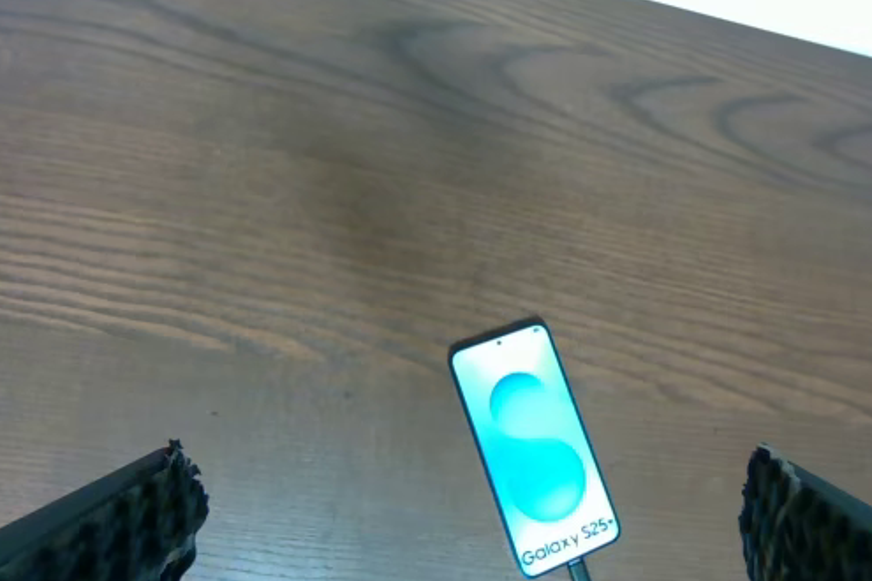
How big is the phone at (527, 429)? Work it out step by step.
Actual span ≈ 16.4 cm
Endpoints: (492, 329), (573, 559)
Apparent span = √((573 - 492)² + (559 - 329)²) = 244 px
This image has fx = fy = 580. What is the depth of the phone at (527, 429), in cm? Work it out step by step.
Distance = focal length · actual span / apparent span = 580 · 16.4 / 244 = 39.0 cm
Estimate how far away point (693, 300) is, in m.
0.452
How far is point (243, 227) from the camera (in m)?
0.392
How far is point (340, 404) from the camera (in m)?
0.379
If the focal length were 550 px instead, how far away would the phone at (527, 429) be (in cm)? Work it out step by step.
Distance = focal length · actual span / apparent span = 550 · 16.4 / 244 = 37.0 cm
